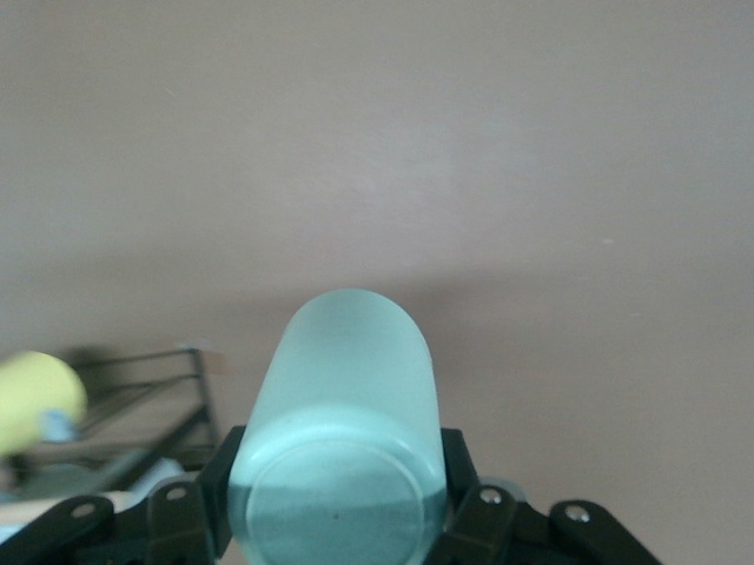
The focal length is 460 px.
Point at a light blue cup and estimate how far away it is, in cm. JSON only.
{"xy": [336, 483], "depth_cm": 10.8}
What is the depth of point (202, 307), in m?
0.471
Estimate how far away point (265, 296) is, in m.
0.466
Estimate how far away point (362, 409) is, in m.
0.110
